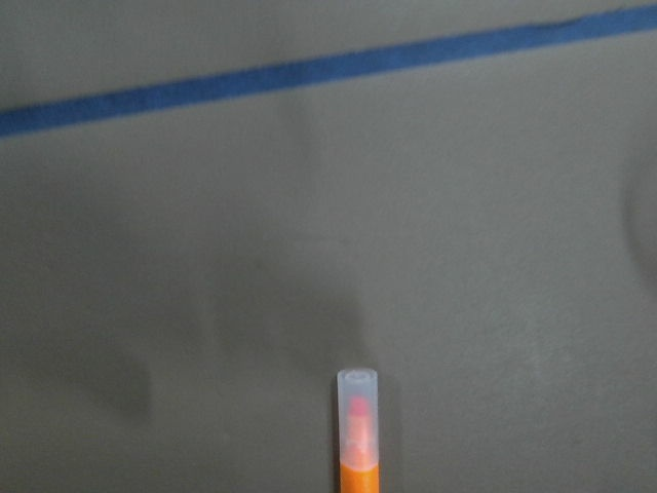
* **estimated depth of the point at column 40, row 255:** 17.8 cm
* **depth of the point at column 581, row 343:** 19.8 cm
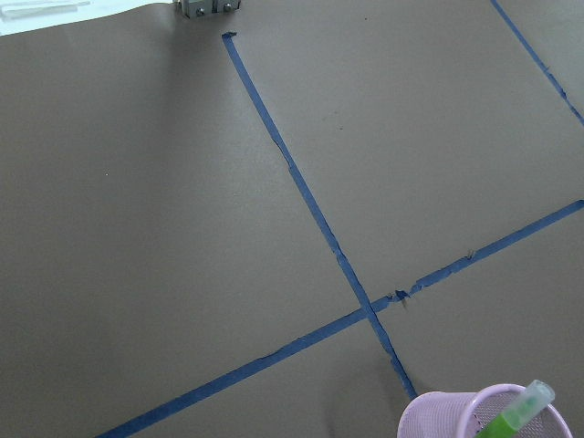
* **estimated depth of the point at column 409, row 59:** 52.6 cm
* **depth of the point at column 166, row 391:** 33.4 cm
